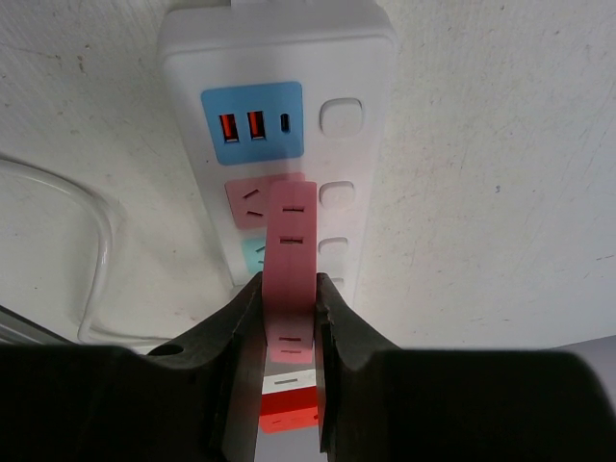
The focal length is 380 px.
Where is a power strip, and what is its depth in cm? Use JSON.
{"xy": [279, 87], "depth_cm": 12.5}
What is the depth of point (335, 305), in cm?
10.5
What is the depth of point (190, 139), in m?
0.14
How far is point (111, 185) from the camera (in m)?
0.19
